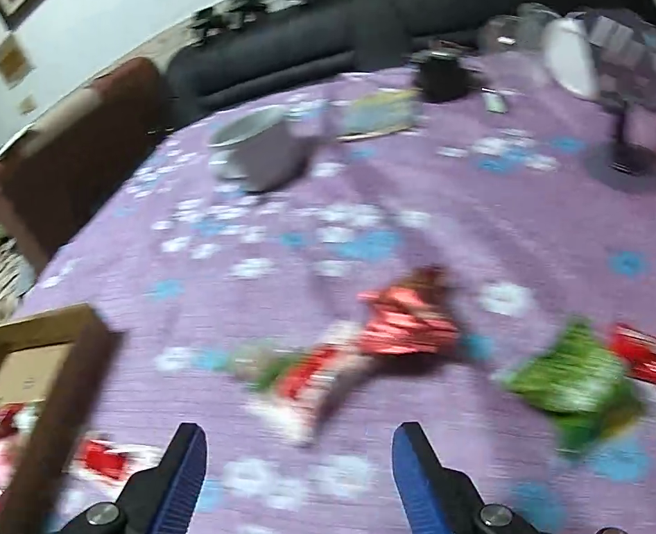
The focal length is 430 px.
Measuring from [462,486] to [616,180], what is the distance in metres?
0.280

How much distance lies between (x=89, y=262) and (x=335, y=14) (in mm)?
1189

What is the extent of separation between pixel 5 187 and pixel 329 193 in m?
1.247

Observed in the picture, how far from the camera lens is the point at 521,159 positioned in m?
0.313

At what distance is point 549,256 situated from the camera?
0.752ft

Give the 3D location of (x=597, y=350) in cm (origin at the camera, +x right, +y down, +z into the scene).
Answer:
(11.2, 3.0, 14.9)

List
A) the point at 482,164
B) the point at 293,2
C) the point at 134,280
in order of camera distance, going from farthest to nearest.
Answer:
the point at 293,2 → the point at 134,280 → the point at 482,164

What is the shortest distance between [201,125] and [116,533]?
72.2 centimetres

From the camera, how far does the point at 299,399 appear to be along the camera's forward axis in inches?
7.88

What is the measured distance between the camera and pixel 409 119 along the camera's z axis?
1.387ft

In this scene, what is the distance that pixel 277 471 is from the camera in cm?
18.6

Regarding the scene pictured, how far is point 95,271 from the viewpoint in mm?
417

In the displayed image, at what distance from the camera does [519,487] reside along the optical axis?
0.468 ft

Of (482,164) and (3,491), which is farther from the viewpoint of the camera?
(482,164)

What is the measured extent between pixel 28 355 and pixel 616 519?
47.4 centimetres

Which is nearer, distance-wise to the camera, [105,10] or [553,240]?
[553,240]

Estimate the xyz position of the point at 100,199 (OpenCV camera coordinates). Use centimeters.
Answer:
(-83.1, -27.3, 141.6)

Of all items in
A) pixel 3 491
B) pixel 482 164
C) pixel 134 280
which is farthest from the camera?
pixel 134 280

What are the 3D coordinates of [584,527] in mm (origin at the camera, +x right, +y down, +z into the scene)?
(102, 94, 119)

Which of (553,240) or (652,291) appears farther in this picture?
(553,240)

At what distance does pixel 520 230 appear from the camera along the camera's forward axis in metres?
0.254

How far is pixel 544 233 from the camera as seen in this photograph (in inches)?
9.62

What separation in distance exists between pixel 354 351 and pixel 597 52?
267 millimetres
